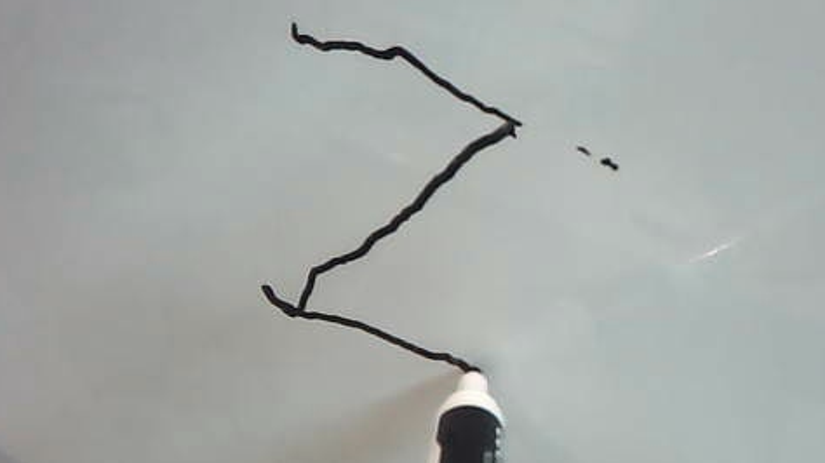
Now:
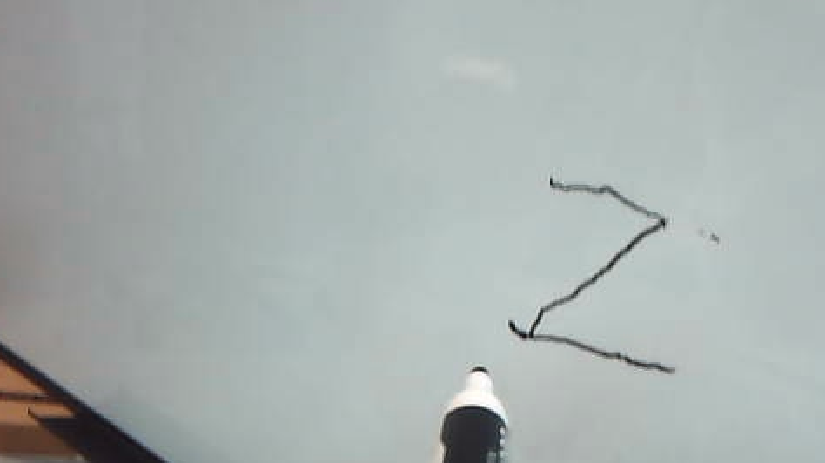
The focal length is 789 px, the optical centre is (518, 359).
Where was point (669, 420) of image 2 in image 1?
[535, 461]
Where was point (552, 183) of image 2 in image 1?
[298, 35]
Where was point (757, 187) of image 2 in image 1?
[692, 60]
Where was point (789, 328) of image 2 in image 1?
[743, 334]
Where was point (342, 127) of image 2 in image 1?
out of view
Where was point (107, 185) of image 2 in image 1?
out of view
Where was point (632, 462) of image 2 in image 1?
out of view
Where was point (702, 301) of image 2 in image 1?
[585, 277]
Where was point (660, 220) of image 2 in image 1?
[506, 123]
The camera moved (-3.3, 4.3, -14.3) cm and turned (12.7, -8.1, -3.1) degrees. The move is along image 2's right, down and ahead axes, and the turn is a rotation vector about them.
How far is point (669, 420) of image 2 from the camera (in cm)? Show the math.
Same point in image 1: (535, 461)
Lens distortion: small
Corrected for the turn = (535, 461) rotated by (-12.7, 8.1, 3.1) degrees = (641, 654)
Disparity in y = 654 - 420 = 234 px
Pixels from centre = 654 - 359 = 295 px
Depth = (focal length * move down - pixels from centre * move ahead) / disparity = (789 * 4.3 - 295 * (-14.3)) / 234 = (3392.7 - (-4218.5)) / 234 = 7611.2 / 234 = 32.5 cm
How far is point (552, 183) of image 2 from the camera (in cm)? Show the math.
Same point in image 1: (298, 35)
Lens distortion: small
Corrected for the turn = (298, 35) rotated by (-12.7, 8.1, 3.1) degrees = (436, 224)
Disparity in x = 436 - 552 = -116 px
Pixels from centre = 436 - 518 = -82 px
Depth = (focal length * move right - pixels from centre * move ahead) / disparity = (789 * (-3.3) - (-82) * (-14.3)) / (-116) = (-2603.7 - 1172.6) / (-116) = -3776.3 / (-116) = 32.6 cm
